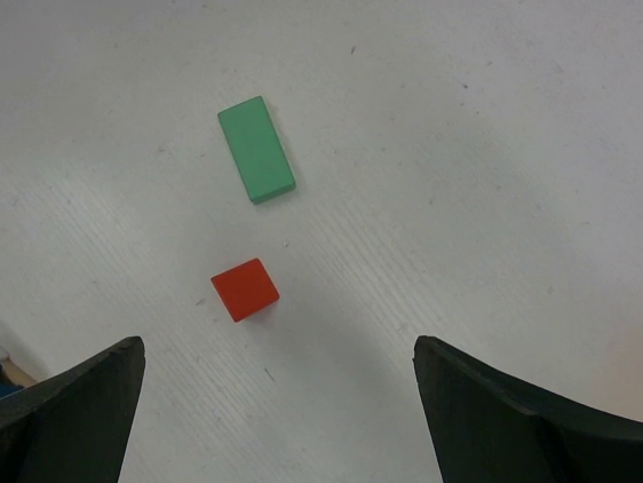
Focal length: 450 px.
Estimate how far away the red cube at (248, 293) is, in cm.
26.1
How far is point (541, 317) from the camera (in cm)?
26.6
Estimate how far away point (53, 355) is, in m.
0.290
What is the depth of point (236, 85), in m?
0.281
